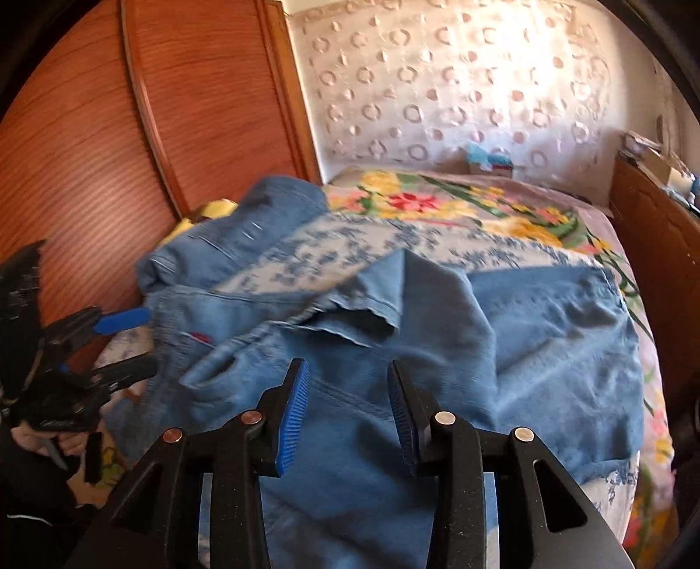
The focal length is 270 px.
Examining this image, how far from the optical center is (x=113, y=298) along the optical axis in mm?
634

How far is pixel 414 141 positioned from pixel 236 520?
2107 millimetres

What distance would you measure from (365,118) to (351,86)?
11.27 inches

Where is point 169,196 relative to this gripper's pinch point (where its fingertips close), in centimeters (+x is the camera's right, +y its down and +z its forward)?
(-58.7, -38.6, 60.6)

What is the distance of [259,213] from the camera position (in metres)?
0.40

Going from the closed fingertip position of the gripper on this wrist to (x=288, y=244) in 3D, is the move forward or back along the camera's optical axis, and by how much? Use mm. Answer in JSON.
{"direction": "forward", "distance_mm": 281}

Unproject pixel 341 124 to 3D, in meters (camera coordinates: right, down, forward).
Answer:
(-0.031, -1.375, 1.839)

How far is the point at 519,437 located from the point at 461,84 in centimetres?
200.4

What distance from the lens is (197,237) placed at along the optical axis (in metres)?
0.36

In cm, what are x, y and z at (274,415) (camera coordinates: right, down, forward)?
(-2.2, 3.5, 8.0)

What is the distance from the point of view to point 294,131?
1154mm

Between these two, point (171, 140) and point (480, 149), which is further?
point (480, 149)

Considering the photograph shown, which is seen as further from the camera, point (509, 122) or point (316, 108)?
point (316, 108)

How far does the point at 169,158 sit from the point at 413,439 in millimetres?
994

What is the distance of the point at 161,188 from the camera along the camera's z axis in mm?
701

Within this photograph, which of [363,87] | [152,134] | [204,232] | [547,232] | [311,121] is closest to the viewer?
[204,232]

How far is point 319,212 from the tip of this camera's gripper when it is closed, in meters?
0.39

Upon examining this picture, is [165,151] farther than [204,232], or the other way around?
[165,151]

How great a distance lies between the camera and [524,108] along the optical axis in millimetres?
1154

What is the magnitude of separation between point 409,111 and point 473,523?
2.08 meters

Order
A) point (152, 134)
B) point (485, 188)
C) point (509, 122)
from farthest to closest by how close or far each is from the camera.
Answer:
1. point (509, 122)
2. point (485, 188)
3. point (152, 134)

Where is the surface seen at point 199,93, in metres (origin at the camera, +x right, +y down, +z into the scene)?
(-0.522, -0.743, 0.674)

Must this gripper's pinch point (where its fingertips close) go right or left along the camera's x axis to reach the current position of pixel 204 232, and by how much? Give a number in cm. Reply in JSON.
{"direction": "left", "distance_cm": 21.4}

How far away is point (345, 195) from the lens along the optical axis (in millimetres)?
1097

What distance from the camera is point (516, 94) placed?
111.7 centimetres

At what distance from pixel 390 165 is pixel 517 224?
4.387ft

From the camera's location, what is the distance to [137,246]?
67.7 cm
